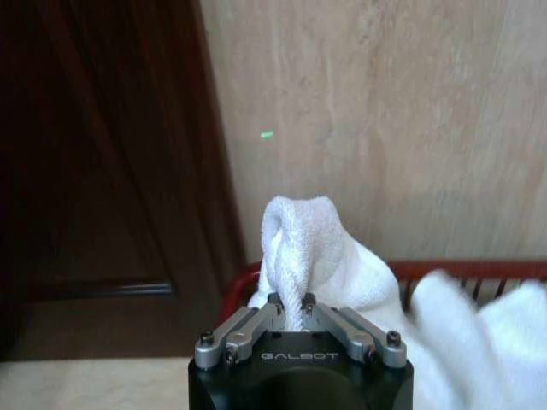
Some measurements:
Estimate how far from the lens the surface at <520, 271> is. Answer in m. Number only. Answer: 0.300
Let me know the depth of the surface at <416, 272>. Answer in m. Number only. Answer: 0.308
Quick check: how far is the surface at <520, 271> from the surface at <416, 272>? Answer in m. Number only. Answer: 0.111
